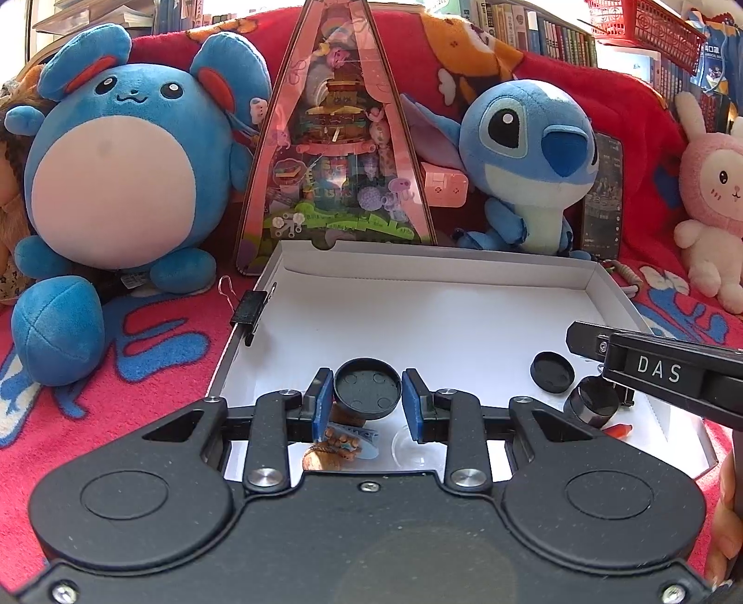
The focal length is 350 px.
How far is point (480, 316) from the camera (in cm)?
26.3
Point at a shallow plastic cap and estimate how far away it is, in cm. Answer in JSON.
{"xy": [367, 389], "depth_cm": 15.9}
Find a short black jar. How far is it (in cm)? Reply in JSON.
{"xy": [593, 401], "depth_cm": 17.3}
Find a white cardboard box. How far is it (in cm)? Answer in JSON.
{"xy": [418, 274], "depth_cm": 29.0}
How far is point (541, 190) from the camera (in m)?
0.260
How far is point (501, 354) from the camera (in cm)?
23.2
